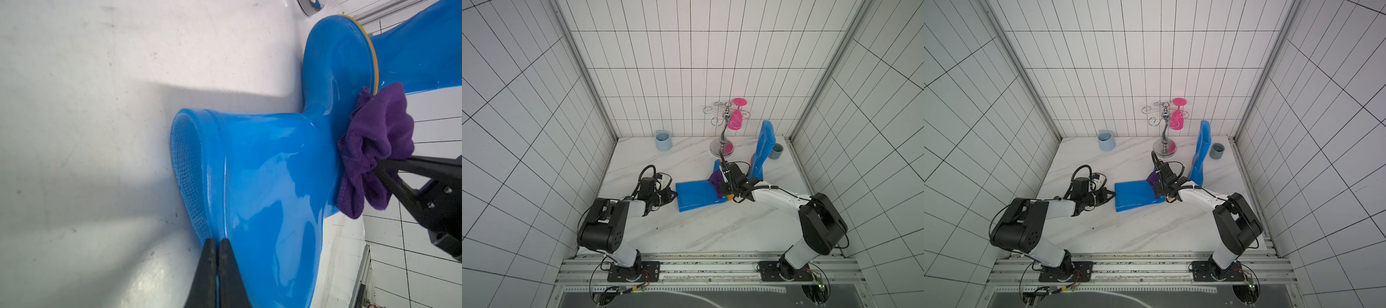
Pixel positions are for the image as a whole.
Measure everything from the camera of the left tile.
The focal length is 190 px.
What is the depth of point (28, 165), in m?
0.066
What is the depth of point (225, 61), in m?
0.150
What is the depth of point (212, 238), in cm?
9.0
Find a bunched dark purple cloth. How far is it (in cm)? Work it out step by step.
Position in the image: (372, 145)
Endpoints: (343, 136), (397, 160)
Span in pixels = sqrt((397 - 343)**2 + (160 - 136)**2) = 59 px
True span ~ 6.8 cm
Depth = focal length * true span / span in pixels = 190 * 6.8 / 59 = 21.9 cm
